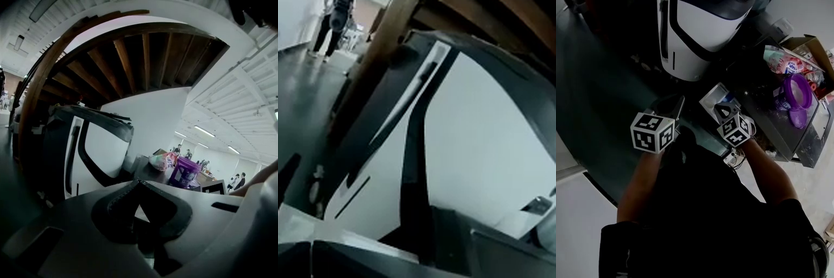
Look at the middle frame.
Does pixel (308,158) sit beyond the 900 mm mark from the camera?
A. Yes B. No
A
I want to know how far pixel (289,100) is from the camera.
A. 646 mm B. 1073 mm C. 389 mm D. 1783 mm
D
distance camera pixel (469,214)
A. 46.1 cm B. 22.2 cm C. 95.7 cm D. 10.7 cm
A
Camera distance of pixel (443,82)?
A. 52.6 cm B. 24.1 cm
A
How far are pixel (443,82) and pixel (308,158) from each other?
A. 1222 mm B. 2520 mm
A
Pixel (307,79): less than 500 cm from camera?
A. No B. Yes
B
